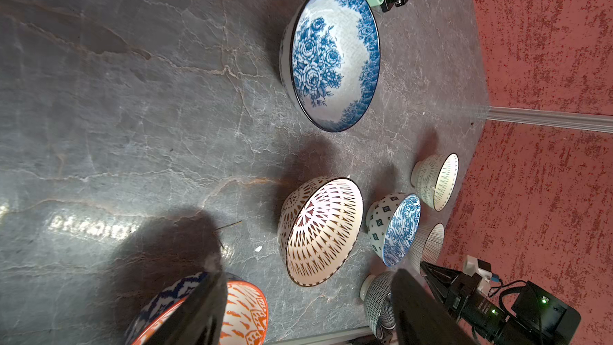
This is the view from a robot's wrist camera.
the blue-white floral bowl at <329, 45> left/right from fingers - 0.024m to the right
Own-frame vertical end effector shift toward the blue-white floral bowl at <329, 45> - up
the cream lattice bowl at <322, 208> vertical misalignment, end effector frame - 0.106m down
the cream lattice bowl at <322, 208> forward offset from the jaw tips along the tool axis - 0.168m
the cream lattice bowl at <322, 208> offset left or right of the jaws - 0.019m to the right
